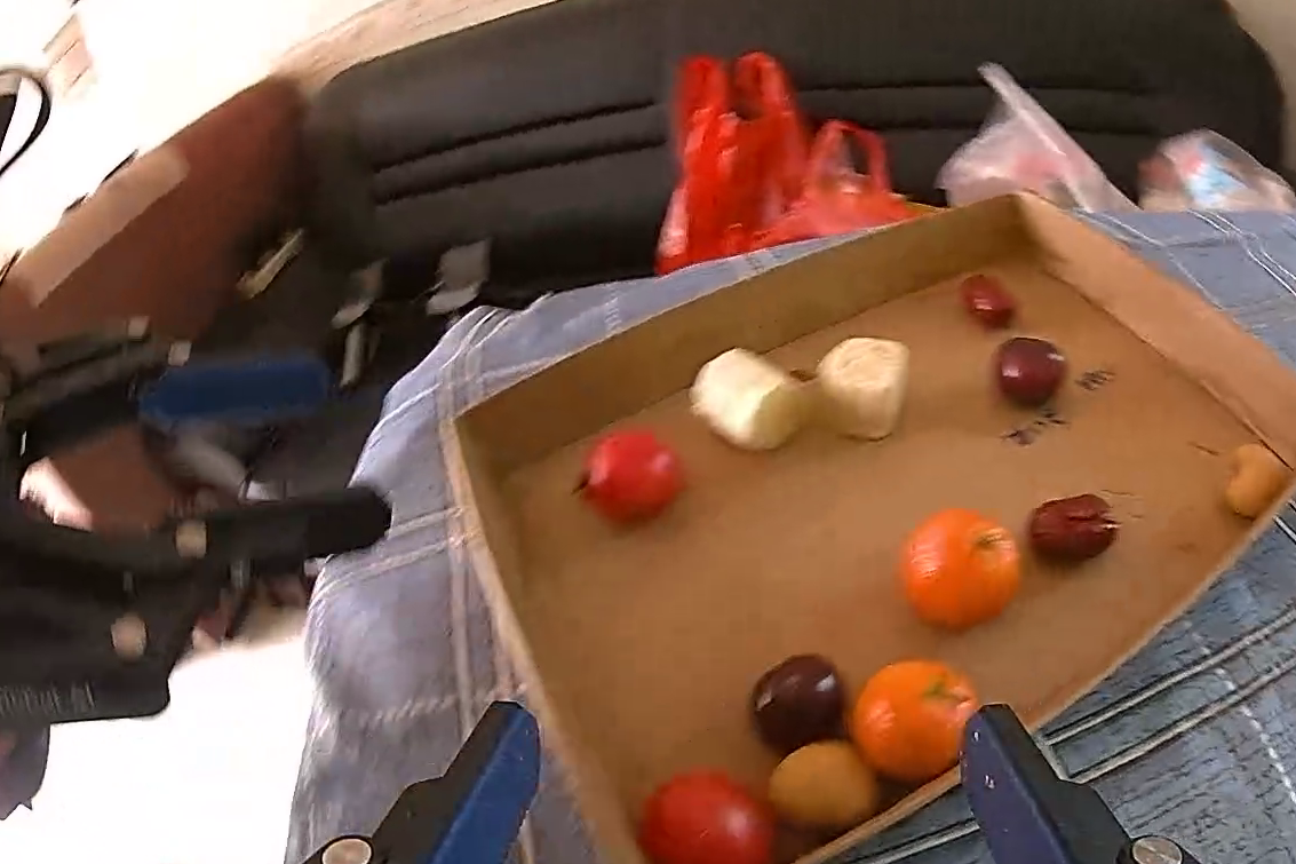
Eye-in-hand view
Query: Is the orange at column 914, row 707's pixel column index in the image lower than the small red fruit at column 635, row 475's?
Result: no
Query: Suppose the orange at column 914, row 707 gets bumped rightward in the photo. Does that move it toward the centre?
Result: no
